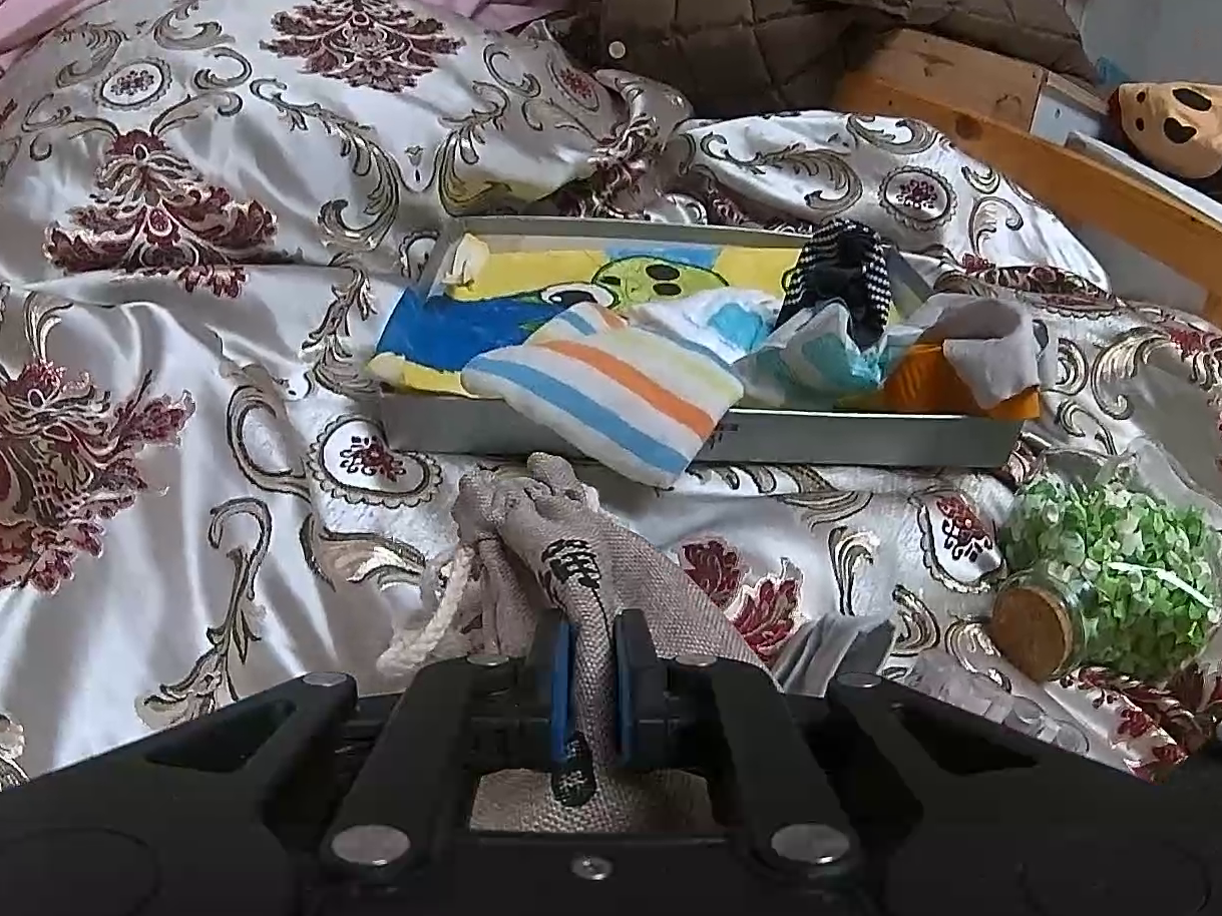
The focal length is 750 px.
Query: Tell me the distance from the camera to the metal tray seen at (834, 440). Tell me briefly.
Result: 37.7 cm or so.
Query: Do you think the striped cloth seen at (615, 388) or the plush toy seen at (1185, 128) is closer to the camera? Answer in a sentence.
Result: I'd say the striped cloth.
Query: Planning a pinch grasp: is the striped cloth seen at (615, 388) narrower than the 16 cm finger gap? (Y/N)
Result: Y
Query: dist the plush toy seen at (1185, 128) to the bed seen at (112, 378)? Tell me briefly.
Result: Roughly 93.1 cm in a straight line.
